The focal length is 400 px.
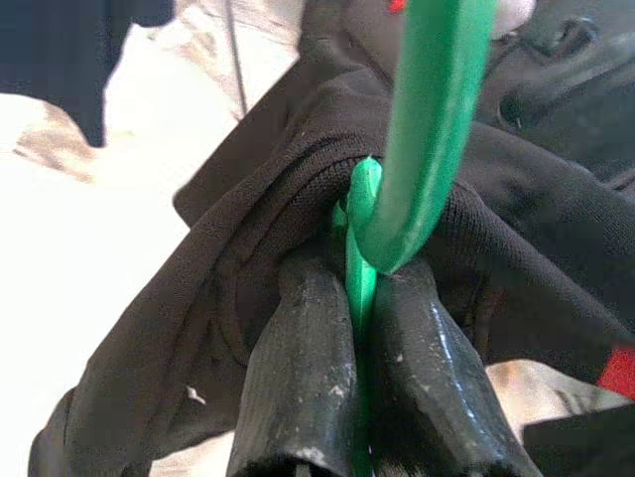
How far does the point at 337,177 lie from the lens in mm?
83

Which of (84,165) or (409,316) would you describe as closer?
(409,316)

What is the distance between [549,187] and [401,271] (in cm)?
7.4

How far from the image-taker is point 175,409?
131mm

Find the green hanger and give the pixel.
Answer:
(428, 128)

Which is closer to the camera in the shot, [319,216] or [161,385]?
[319,216]

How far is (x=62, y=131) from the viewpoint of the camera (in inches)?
34.28

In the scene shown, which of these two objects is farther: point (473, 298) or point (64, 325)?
point (64, 325)

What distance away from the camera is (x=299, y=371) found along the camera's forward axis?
5.4cm

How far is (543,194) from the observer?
116 millimetres

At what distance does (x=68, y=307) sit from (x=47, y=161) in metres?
0.331

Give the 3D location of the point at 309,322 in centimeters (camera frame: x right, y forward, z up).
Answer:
(-0.1, 6.1, -1.2)

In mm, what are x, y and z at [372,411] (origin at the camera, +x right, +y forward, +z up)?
(8, 61, -25)

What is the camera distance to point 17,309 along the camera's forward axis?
2.188 feet

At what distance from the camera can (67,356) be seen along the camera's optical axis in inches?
26.23

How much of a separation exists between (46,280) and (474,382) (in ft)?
2.724

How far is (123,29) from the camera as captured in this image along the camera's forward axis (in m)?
0.619

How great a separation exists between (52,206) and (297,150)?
2.839ft
